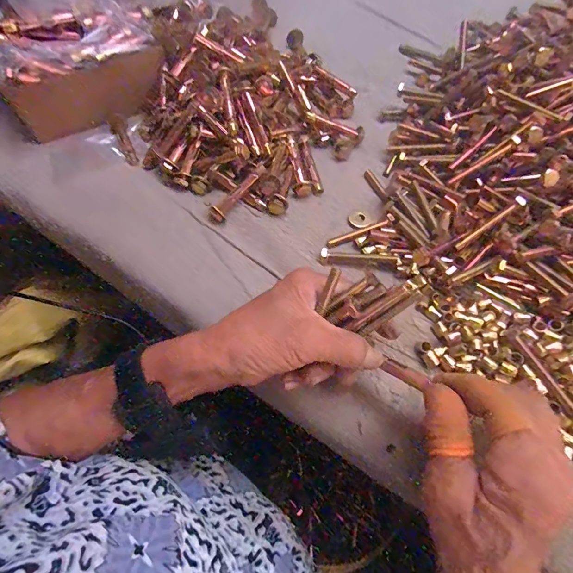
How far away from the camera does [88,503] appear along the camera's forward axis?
217mm

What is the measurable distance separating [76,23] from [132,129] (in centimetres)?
9.3

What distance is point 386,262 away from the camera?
30.8cm

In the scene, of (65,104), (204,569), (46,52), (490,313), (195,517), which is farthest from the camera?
(65,104)

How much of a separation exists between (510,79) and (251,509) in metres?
0.436

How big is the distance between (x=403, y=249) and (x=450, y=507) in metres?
0.193

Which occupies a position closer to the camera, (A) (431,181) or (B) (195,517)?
(B) (195,517)

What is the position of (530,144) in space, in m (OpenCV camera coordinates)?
(0.207, -0.121, 0.307)

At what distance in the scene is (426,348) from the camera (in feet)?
0.885

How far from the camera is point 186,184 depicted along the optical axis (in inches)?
13.29

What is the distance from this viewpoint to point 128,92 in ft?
1.189

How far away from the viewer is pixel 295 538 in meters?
0.303

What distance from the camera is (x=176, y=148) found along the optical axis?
13.18 inches

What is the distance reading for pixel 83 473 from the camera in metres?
0.237

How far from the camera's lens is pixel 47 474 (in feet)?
0.698

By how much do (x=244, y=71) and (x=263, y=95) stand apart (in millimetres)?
28

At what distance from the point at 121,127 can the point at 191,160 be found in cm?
10.1

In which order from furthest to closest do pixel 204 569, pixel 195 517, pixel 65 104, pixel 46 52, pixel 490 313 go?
pixel 65 104 → pixel 46 52 → pixel 490 313 → pixel 195 517 → pixel 204 569

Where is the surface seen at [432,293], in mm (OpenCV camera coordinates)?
(117, 5, 290)

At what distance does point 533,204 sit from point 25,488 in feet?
1.316

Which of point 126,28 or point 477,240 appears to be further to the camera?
point 126,28

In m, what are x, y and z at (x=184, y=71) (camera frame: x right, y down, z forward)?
(-0.098, -0.208, 0.350)
